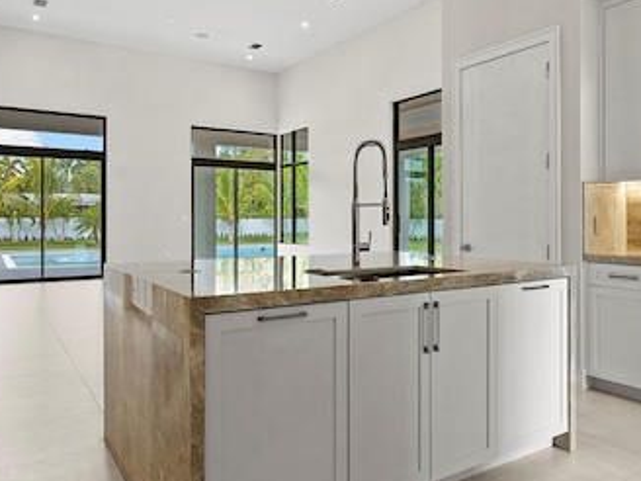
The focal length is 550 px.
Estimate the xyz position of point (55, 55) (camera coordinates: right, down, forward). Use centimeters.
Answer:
(-422, -296, 859)

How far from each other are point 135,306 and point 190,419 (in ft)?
2.16

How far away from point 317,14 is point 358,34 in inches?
37.3

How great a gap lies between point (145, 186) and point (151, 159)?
1.61 feet

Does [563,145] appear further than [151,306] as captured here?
Yes

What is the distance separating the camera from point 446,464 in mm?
2146

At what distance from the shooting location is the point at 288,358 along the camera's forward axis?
1.72 metres

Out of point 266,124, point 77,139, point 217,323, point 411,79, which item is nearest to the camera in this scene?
point 217,323

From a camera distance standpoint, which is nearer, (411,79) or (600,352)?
(600,352)

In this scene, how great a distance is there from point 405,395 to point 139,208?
822 cm

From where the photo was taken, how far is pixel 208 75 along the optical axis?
996cm

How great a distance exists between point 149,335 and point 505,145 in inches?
122

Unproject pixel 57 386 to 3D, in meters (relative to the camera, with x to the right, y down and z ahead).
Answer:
(-1.72, 0.94, 3.63)

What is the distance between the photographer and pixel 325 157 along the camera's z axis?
9.34 m

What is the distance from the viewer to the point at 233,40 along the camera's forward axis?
8.79 m

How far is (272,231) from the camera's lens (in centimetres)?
1095

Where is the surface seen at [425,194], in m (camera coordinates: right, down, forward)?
(1.47, -0.67, 7.73)

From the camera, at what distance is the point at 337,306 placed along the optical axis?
1.80 meters

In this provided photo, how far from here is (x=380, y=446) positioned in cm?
195

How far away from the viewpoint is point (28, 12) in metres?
7.65

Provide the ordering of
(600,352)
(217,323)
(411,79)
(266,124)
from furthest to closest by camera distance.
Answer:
(266,124)
(411,79)
(600,352)
(217,323)

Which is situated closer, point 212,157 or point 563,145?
point 563,145

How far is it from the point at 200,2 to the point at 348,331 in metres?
6.73
